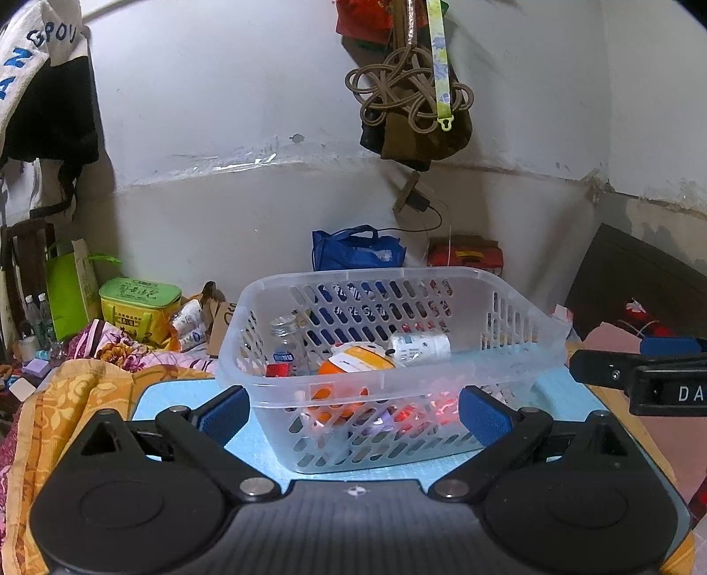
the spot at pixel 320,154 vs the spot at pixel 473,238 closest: the spot at pixel 320,154
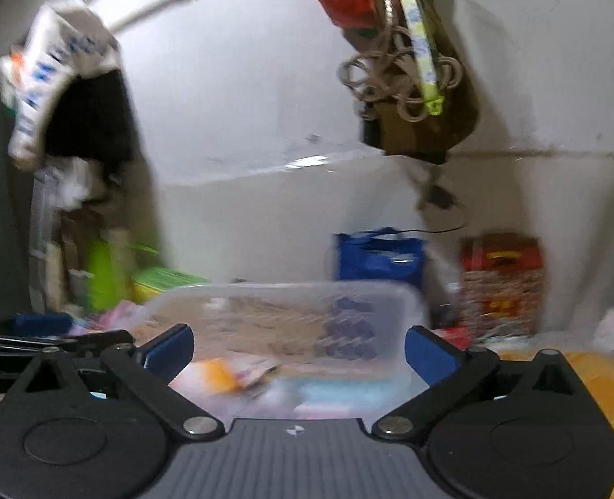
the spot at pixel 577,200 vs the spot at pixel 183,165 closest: the spot at pixel 577,200
